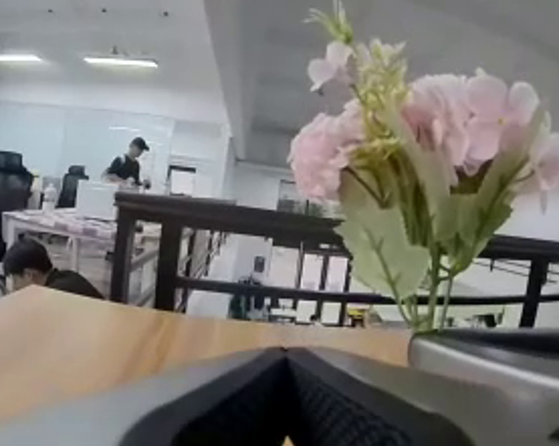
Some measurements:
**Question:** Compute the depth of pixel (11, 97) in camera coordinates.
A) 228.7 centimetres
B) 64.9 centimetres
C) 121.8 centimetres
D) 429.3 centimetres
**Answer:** D

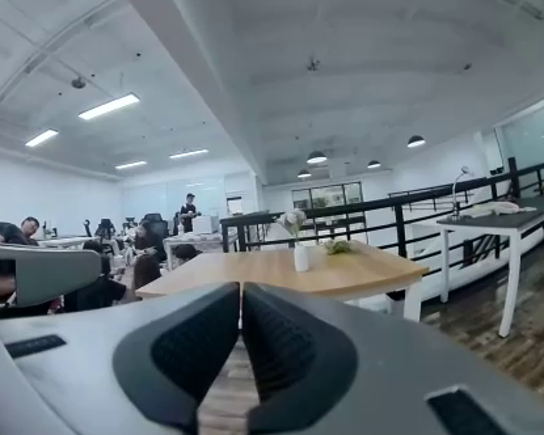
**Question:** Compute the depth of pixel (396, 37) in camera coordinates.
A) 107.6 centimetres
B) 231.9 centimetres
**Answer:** B

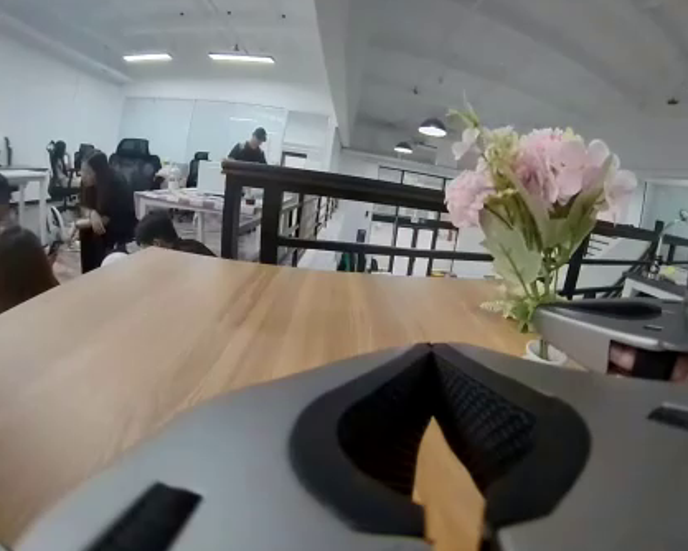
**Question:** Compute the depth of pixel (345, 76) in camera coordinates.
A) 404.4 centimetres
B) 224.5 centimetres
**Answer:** B

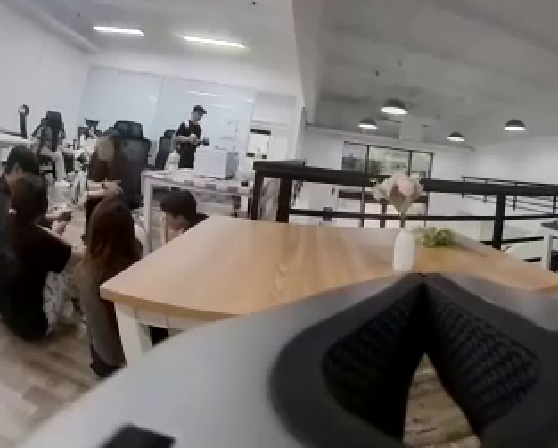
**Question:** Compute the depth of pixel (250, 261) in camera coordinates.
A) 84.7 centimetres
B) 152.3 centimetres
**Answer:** A

